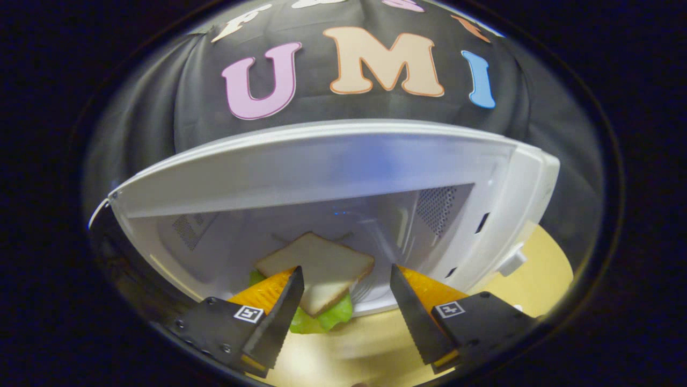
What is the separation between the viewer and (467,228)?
109 millimetres

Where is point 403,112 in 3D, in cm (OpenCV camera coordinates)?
(17.5, -27.9, 42.2)

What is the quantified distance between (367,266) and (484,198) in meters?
0.153

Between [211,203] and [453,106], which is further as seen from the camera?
[453,106]

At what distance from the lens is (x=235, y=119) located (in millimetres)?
403

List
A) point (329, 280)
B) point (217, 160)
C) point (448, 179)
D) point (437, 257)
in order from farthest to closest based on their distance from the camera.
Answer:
point (329, 280) > point (437, 257) > point (448, 179) > point (217, 160)

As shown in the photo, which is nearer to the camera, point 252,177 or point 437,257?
point 252,177

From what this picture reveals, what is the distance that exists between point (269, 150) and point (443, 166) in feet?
0.257

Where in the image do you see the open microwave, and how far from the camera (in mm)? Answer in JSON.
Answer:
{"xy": [333, 177], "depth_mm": 70}

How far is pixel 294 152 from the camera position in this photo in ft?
0.201

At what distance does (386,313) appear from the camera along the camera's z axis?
0.192 meters

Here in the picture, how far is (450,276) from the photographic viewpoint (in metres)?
0.152

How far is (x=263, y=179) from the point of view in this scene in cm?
6.6

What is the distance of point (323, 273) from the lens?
179 millimetres

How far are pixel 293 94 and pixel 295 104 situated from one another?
0.118 ft

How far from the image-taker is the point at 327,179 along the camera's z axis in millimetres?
70

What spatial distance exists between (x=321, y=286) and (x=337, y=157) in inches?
6.37

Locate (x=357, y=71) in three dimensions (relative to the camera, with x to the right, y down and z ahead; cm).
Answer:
(3.7, -39.7, 35.1)
